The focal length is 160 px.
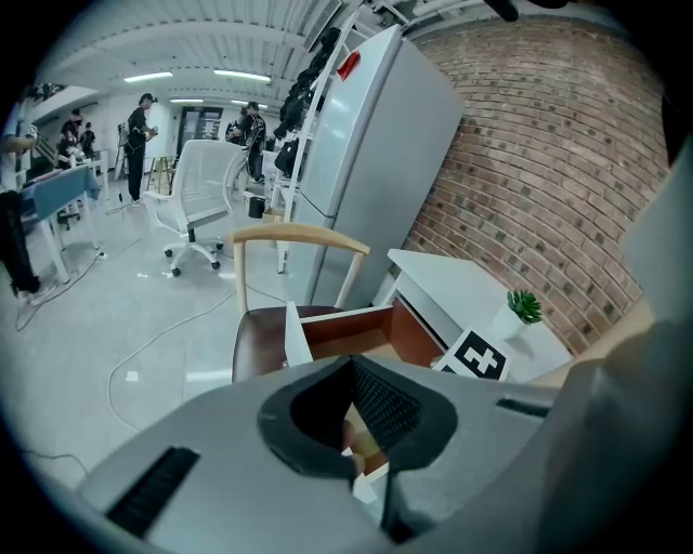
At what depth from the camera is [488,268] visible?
62.1 centimetres

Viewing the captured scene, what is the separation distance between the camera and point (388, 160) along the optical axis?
58.9 cm

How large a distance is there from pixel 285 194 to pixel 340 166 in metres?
0.878

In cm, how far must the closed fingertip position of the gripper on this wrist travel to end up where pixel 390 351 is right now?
37.9

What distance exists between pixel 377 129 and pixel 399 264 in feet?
1.795

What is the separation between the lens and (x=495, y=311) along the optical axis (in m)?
0.311

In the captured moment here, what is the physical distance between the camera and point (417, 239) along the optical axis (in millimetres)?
961

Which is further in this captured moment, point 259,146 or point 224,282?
point 259,146

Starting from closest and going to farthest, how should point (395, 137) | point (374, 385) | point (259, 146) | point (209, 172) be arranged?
point (374, 385)
point (395, 137)
point (209, 172)
point (259, 146)

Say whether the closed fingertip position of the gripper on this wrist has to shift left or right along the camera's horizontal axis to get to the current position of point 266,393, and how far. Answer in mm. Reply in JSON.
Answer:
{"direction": "left", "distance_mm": 43}

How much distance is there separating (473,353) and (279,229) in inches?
17.67

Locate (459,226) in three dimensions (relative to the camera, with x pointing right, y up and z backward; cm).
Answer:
(57.0, 25.4, -73.2)

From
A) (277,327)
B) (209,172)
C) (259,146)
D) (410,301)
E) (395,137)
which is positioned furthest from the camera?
(259,146)

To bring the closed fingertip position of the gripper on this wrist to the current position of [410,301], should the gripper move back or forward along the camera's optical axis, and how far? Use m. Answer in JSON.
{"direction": "forward", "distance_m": 0.262}

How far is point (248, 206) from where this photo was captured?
201.6cm

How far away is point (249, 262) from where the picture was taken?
1.264m

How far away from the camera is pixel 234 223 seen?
5.629 ft

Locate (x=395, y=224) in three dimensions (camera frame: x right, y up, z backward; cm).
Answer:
(25.2, 27.7, -84.1)

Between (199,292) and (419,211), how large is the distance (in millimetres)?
1504

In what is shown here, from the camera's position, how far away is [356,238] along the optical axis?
0.782 metres

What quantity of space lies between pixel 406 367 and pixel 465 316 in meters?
0.227

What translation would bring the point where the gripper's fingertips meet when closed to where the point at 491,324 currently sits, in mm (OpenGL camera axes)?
(264, -39, -139)

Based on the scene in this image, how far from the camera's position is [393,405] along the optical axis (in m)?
0.063

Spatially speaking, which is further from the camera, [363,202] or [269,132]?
[269,132]

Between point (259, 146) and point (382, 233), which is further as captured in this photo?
point (259, 146)

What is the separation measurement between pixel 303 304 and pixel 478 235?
0.978m

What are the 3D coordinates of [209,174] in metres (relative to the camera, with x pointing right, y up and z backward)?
(-0.871, 0.635, -0.742)
